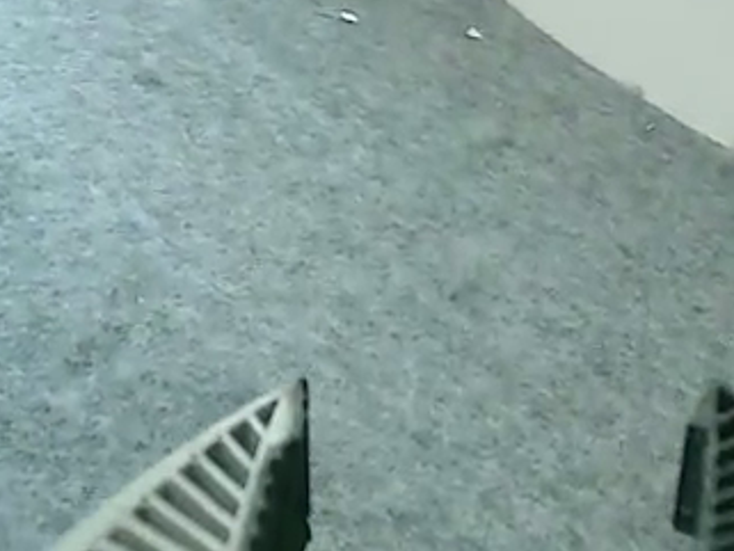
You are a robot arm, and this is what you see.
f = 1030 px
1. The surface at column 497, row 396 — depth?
That's 27.5 centimeters.
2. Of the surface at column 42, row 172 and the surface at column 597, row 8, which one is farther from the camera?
The more distant is the surface at column 597, row 8.
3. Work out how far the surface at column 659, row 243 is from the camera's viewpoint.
Maybe 33.6 centimeters.
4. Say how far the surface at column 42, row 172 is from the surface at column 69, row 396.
The distance is about 7.8 centimeters.
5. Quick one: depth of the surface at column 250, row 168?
About 31.5 centimeters.
